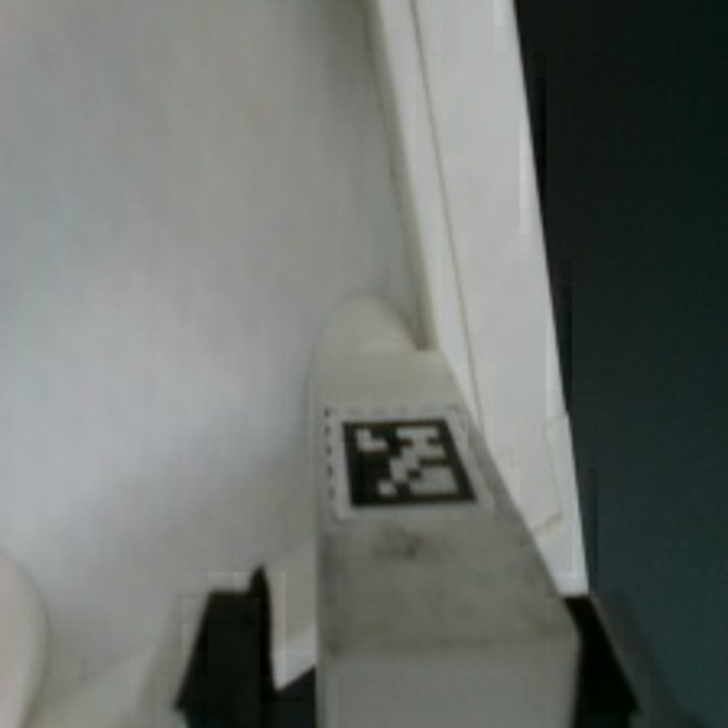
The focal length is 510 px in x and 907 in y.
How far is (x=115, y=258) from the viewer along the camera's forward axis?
0.440 ft

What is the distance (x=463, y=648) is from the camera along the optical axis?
0.06m

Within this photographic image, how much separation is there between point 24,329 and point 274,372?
6.4 cm

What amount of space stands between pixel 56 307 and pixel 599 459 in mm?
160

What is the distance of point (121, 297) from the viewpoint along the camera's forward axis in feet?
0.45

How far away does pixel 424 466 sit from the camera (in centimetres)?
8.1

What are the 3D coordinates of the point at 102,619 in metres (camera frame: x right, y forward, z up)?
(-0.078, 0.151, -0.043)

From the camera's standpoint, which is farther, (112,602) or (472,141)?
(112,602)

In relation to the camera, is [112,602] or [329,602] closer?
[329,602]

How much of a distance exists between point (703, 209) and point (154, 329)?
161 millimetres

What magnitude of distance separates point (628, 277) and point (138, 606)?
0.513ft

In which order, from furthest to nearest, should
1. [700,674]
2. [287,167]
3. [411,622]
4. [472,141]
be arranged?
[700,674], [287,167], [472,141], [411,622]

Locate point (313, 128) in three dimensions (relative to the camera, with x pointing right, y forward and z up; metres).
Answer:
(-0.015, 0.135, 0.034)

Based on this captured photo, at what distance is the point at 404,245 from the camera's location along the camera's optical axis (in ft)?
0.47

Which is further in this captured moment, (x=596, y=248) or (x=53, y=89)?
(x=596, y=248)

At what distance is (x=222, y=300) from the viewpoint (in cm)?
14.0

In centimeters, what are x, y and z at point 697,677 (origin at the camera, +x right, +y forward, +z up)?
(12.0, 18.7, -6.6)

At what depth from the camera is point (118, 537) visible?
0.15 m

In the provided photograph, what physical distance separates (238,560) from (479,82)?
10.2cm

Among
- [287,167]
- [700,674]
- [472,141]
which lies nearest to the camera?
[472,141]

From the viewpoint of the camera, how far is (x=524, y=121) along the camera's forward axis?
11.5cm

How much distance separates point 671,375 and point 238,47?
141 mm

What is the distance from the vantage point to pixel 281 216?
13.8cm
